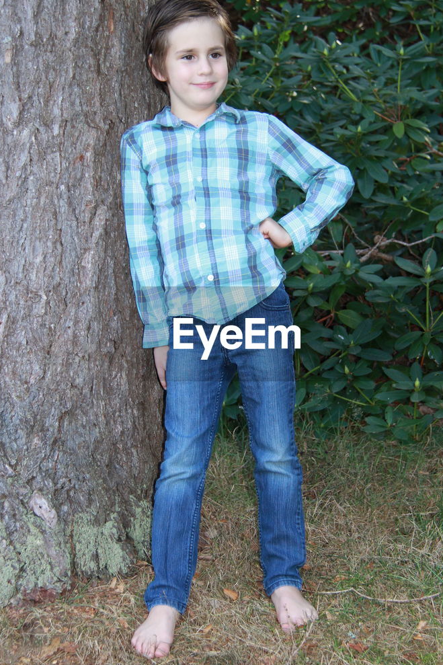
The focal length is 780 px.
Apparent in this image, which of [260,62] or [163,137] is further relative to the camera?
[260,62]

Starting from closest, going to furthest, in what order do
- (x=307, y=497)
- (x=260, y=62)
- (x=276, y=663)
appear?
(x=276, y=663)
(x=307, y=497)
(x=260, y=62)

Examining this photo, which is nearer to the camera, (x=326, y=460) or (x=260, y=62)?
(x=326, y=460)

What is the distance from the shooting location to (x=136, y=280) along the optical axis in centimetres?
222

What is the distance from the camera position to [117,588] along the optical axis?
2320 millimetres

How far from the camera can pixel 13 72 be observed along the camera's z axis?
2066 millimetres

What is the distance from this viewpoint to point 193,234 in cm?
213

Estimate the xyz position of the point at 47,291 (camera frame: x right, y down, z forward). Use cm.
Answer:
(-48, -11, 217)

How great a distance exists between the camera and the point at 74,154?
2154 mm

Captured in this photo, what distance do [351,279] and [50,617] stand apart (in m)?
1.71

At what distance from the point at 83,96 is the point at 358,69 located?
141 cm

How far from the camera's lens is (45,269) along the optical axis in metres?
2.15

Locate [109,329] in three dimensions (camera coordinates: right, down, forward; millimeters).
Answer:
(-329, -8, 2282)

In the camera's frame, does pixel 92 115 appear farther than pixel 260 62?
No

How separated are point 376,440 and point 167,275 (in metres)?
1.39

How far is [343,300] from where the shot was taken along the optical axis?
342cm

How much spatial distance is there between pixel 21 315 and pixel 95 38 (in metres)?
0.79

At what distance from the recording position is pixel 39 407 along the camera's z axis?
220 cm

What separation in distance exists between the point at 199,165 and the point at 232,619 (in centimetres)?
128

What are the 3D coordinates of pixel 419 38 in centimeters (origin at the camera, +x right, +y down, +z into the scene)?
(115, -171, 452)

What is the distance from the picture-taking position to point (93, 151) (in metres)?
2.18

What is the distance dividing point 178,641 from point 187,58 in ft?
5.26

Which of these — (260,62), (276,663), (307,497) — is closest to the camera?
(276,663)
